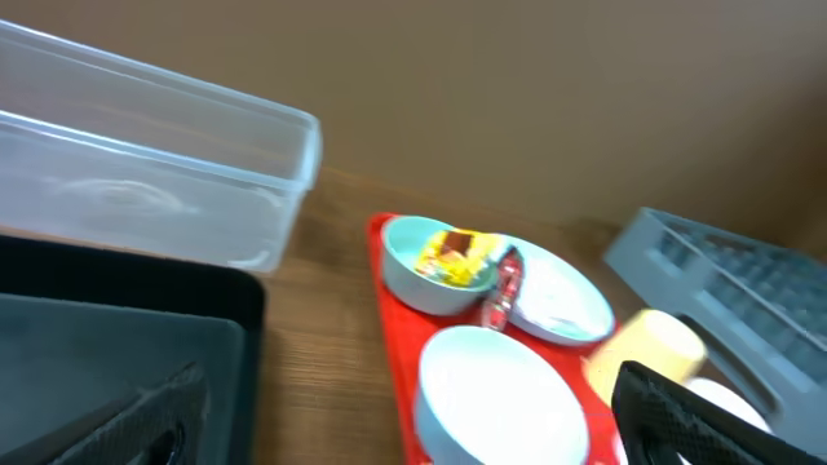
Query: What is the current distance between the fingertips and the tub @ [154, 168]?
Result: My estimate: 27.9 centimetres.
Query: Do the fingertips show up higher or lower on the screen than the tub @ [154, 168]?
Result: The fingertips are lower in the frame.
